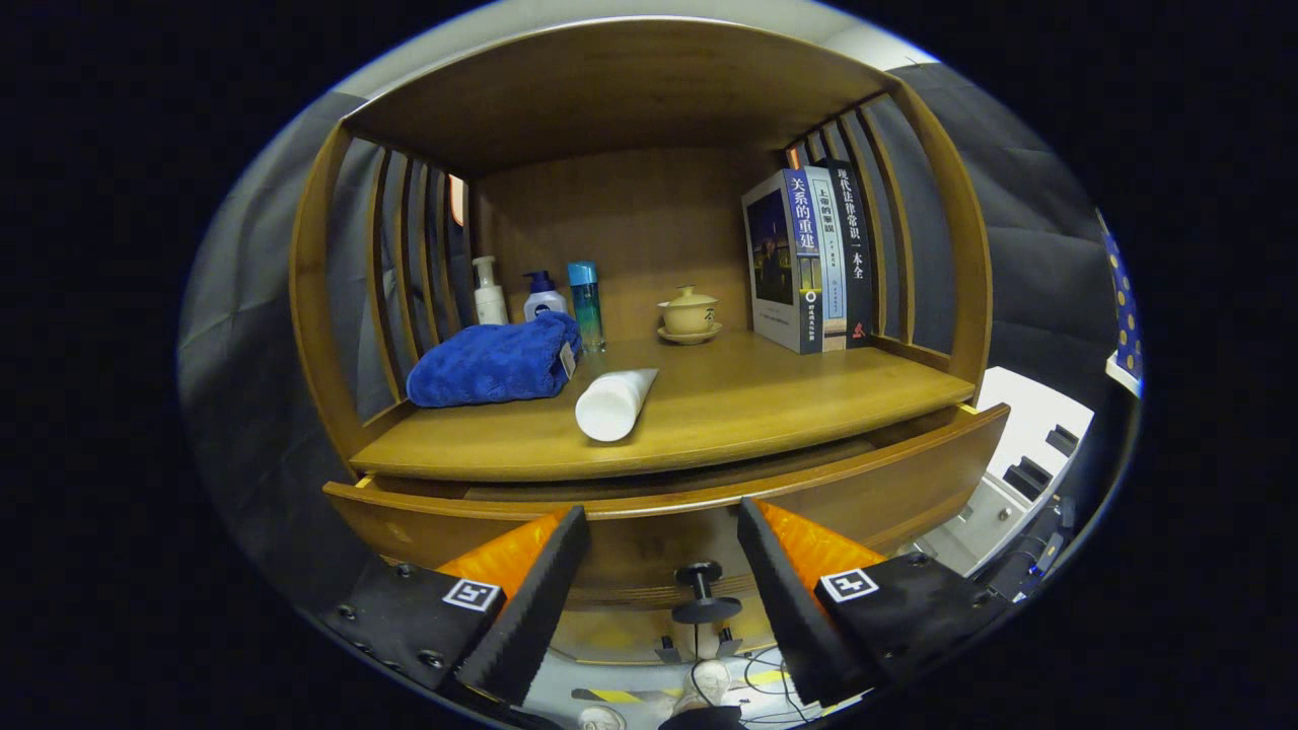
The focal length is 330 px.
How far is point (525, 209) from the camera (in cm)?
47.2
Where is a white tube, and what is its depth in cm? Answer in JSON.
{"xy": [610, 402], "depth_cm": 21.3}
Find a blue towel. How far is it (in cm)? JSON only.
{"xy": [493, 366], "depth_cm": 29.4}
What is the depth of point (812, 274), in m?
0.34
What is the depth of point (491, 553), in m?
0.09
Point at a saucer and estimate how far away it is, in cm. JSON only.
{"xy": [696, 338], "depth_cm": 46.4}
